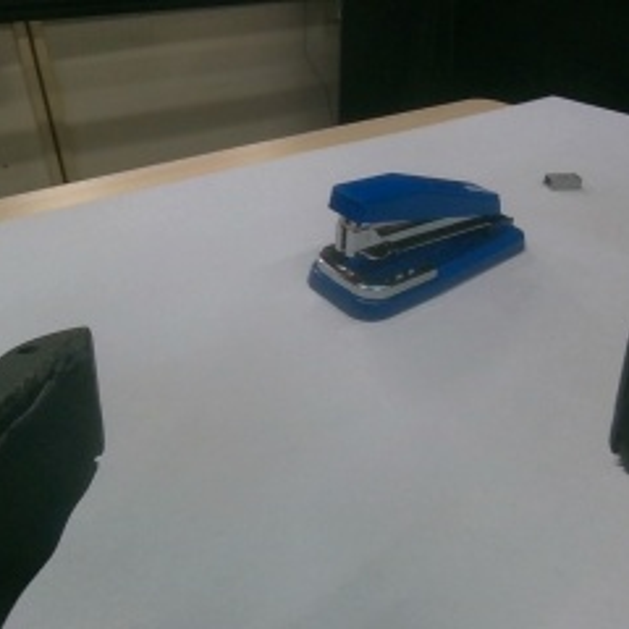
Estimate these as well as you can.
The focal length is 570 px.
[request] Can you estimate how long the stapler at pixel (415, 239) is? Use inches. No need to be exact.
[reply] Approximately 4 in.
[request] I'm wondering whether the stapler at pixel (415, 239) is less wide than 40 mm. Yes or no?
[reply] No.
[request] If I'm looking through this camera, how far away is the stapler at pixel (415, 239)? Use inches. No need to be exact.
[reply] The stapler at pixel (415, 239) sits about 12 in away.
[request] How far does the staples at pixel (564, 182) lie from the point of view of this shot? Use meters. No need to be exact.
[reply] Depth: 0.42 m.
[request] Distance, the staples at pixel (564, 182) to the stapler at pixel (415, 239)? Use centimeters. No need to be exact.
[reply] Somewhere around 19 cm.
